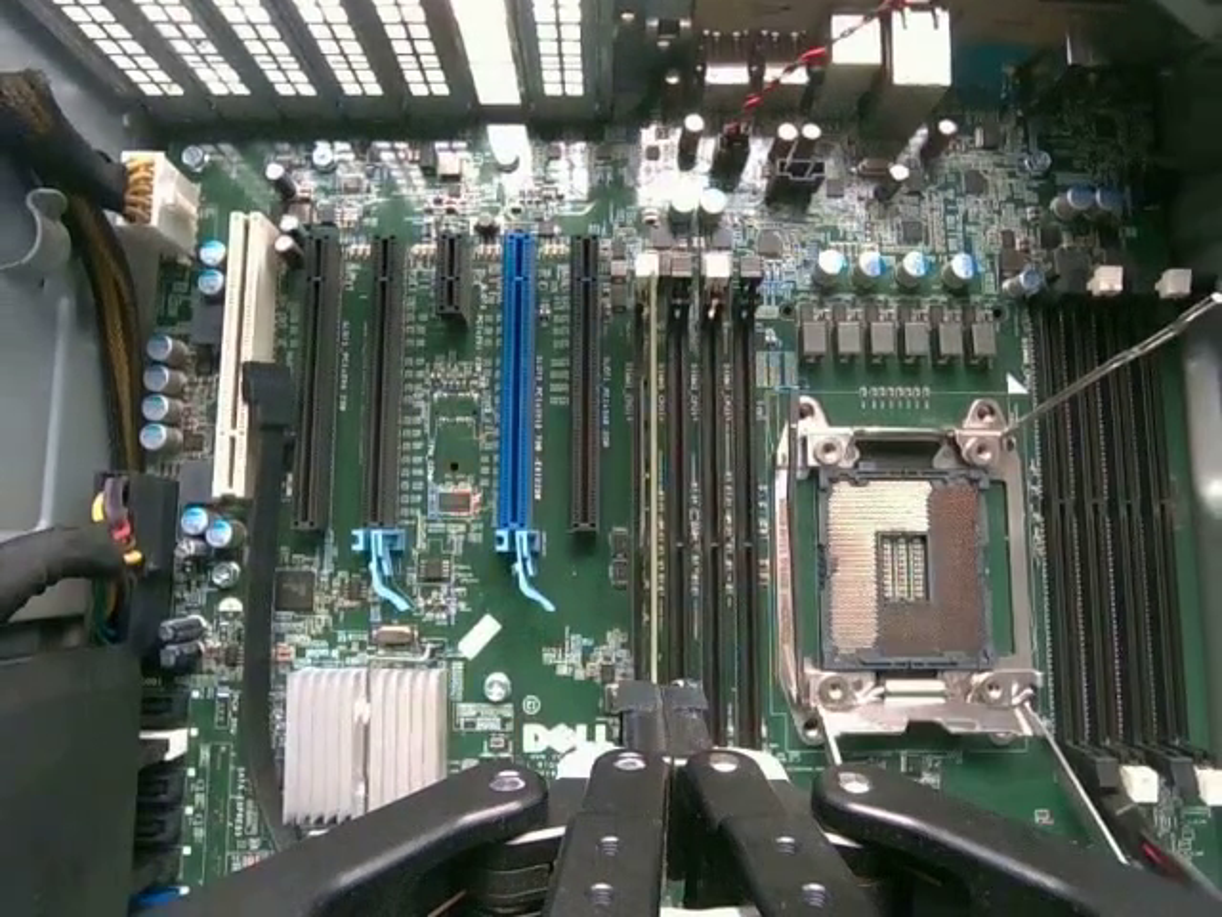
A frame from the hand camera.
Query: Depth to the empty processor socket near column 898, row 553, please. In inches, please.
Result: It's roughly 8.9 in from the lens.
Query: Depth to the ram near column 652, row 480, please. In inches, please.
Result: It's roughly 8.9 in from the lens.
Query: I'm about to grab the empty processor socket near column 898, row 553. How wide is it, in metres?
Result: Best guess: 0.048 m.
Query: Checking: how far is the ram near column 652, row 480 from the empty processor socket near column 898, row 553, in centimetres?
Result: Best guess: 7.7 cm.
